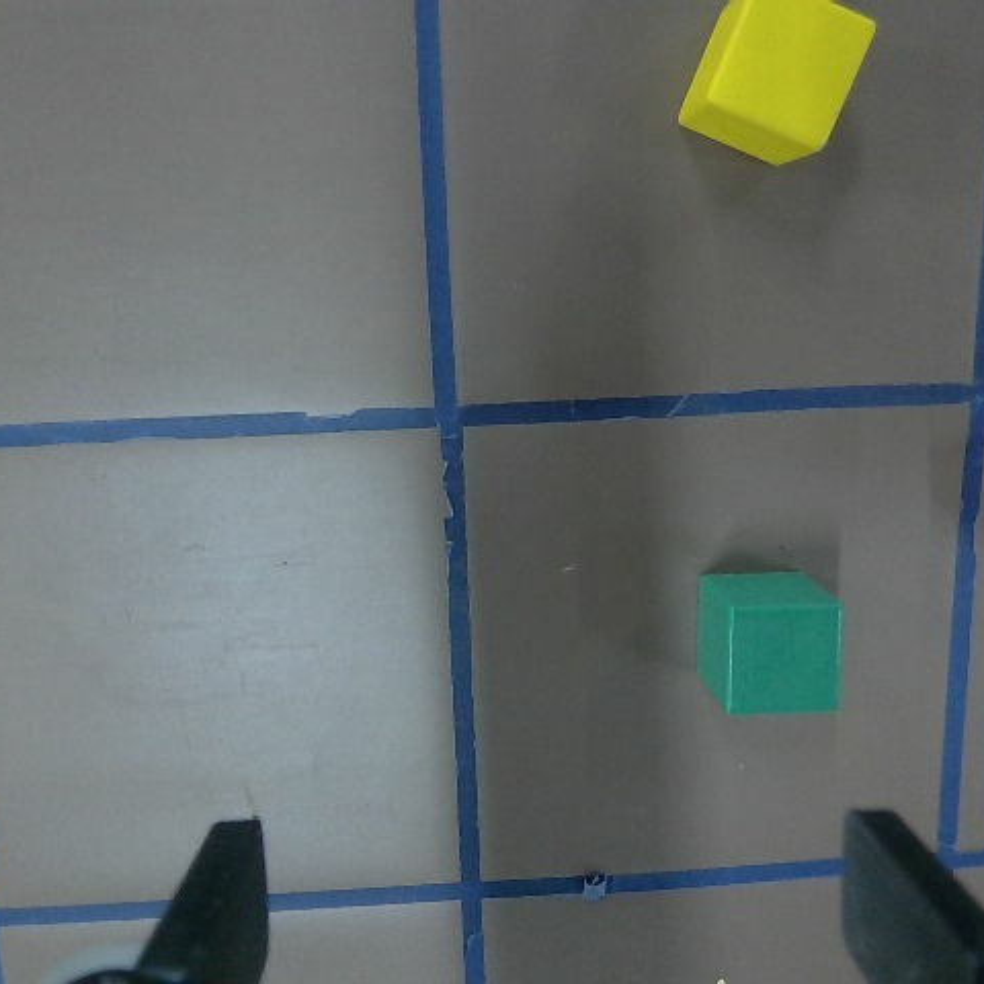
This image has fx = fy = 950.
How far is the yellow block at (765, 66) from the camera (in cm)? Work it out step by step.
True size ≈ 5.6 cm
Endpoints: (710, 43), (844, 100)
Size in pixels = √((844 − 710)² + (100 − 43)²) = 146 px
Distance from the camera = focal length × true size / size in pixels = 950 × 5.6 / 146 = 36.4 cm
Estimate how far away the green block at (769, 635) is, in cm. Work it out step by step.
True size ≈ 6.3 cm
Endpoints: (769, 572), (769, 712)
Size in pixels = 712 − 572 = 140 px
Distance from the camera = focal length × true size / size in pixels = 950 × 6.3 / 140 = 42.8 cm
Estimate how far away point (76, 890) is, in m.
0.468
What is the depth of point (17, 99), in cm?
39.1
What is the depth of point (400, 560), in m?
0.439
